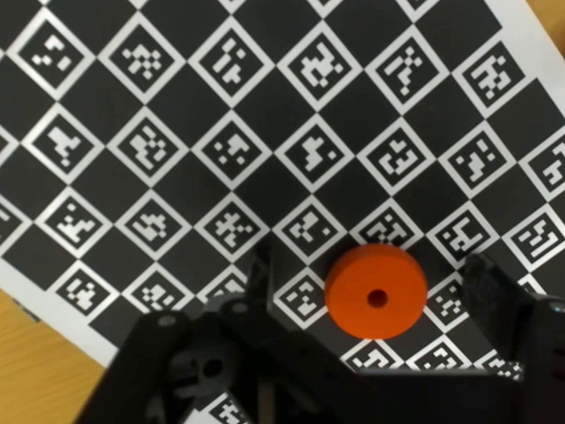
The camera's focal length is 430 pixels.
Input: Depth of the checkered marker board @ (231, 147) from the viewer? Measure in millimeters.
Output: Looks like 147 millimeters.
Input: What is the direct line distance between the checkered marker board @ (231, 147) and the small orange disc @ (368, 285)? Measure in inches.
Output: The distance is about 2.7 inches.
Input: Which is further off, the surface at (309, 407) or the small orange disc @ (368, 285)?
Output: That would be the small orange disc @ (368, 285).
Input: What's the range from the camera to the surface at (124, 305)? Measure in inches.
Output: That's 6.6 inches.
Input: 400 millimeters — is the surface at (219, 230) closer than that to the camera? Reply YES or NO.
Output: YES
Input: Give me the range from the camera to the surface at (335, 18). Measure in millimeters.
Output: Roughly 133 millimeters from the viewpoint.
